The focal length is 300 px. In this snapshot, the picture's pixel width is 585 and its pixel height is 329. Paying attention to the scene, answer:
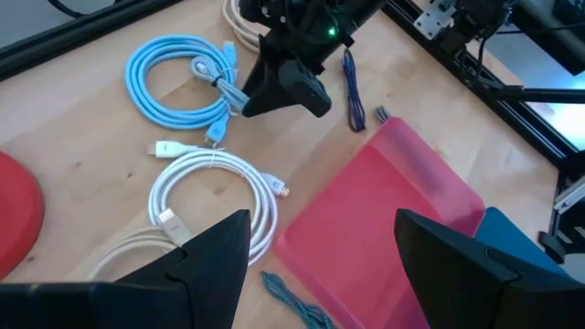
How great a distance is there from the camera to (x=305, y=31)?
0.29 metres

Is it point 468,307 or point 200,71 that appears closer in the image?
point 468,307

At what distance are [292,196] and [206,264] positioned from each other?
12.67 inches

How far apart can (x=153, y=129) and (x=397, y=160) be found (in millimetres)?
353

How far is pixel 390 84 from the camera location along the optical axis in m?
0.55

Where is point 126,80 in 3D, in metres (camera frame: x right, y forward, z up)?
(-0.203, 0.352, 0.104)

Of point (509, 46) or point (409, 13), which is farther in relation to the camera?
point (509, 46)

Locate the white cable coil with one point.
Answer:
(215, 197)

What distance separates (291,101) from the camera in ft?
1.09

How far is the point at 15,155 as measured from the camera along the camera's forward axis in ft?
0.97

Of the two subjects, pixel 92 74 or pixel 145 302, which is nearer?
pixel 145 302

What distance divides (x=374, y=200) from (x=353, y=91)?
18.3 centimetres

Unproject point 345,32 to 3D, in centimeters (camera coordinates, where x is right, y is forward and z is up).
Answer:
(5.1, 29.8, 13.7)

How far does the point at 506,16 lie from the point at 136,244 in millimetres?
712

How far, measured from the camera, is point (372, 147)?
464mm

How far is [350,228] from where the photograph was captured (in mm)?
397

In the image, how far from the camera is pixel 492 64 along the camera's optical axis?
668 mm

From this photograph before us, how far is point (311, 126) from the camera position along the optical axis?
442 millimetres
